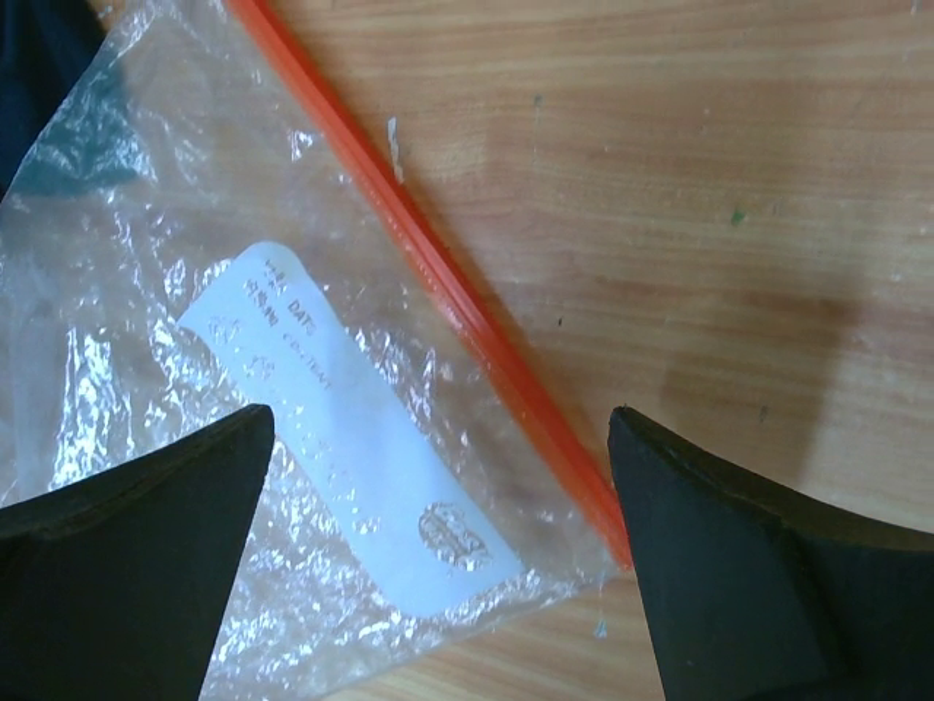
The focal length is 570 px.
The side offset from the fingertips to the label at x=429, y=548 works out to 6 millimetres to the left.
